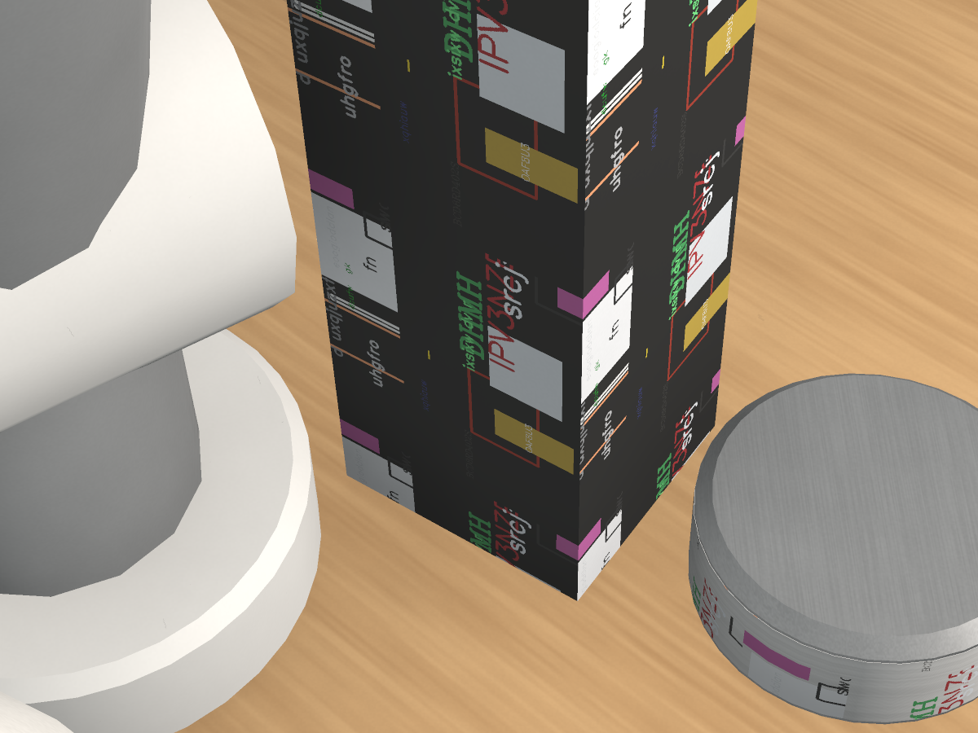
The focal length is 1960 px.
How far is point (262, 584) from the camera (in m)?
0.452
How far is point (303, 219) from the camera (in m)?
0.577
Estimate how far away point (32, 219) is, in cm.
34.5
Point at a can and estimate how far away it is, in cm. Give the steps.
Position in the image: (844, 547)
Edge pixels: (833, 375), (833, 717)
Size in the image = 717 − 375 = 342 px
Real size ≈ 8.5 cm
Distance from the camera = focal length × real size ÷ size in the image = 1960 × 8.5 ÷ 342 = 48.7 cm
